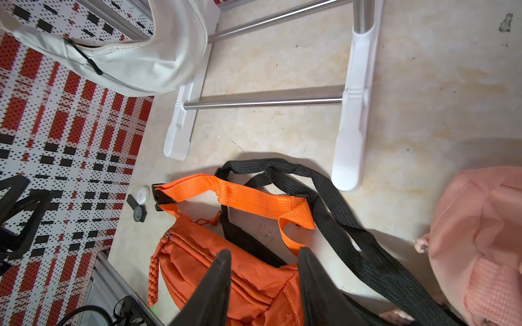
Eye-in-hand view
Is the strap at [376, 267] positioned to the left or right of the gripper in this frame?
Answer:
The answer is right.
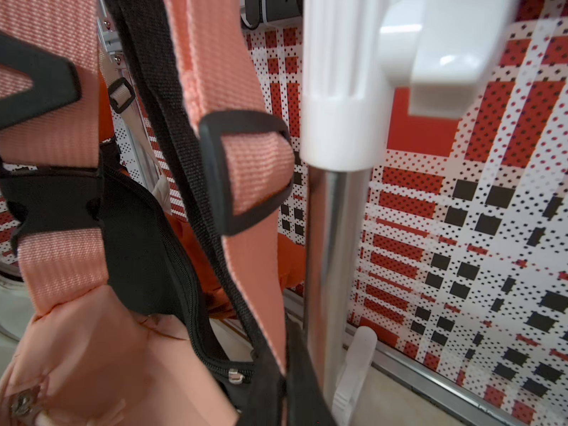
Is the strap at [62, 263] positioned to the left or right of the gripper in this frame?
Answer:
The answer is left.
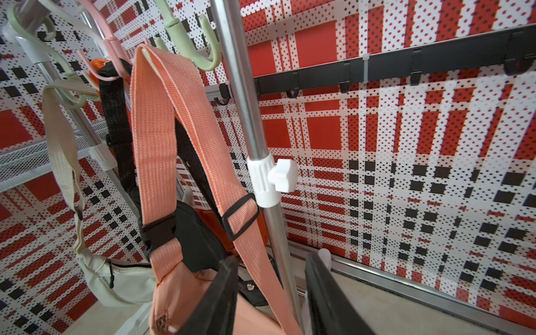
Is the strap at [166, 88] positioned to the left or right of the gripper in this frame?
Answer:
The answer is left.
